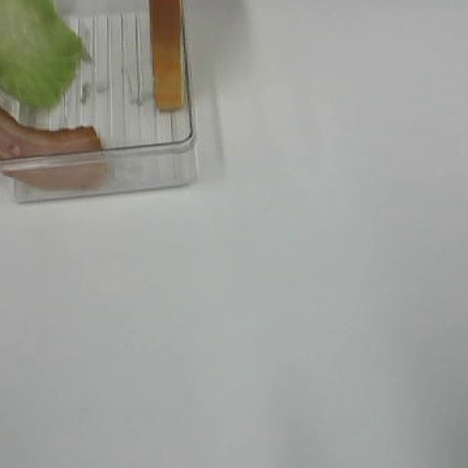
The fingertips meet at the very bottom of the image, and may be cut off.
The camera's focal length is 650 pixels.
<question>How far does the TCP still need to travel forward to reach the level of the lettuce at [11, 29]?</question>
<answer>around 356 millimetres</answer>
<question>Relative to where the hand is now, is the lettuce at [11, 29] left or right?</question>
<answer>left</answer>
